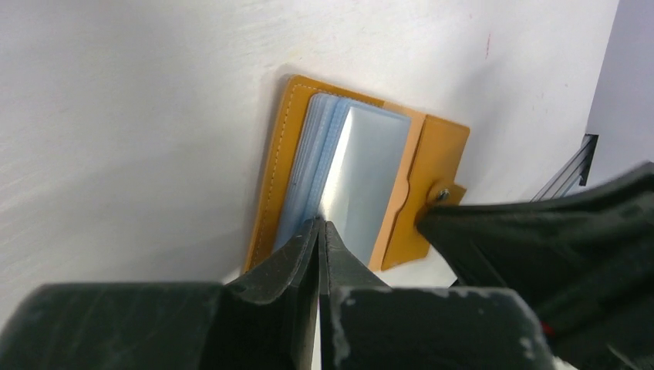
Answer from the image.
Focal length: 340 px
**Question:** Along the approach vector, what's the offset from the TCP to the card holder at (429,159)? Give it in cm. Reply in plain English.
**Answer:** The approach depth from the fingertips to the card holder at (429,159) is about 6.9 cm.

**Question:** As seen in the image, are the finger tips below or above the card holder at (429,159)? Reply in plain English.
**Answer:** In the image, the finger tips are below the card holder at (429,159).

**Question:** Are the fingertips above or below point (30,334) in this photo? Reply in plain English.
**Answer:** The fingertips appear above point (30,334) in the photo.

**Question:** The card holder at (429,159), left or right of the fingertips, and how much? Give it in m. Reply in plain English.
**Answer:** Relative to the jaws, the side-to-side position of the card holder at (429,159) is 0.067 m to the right.

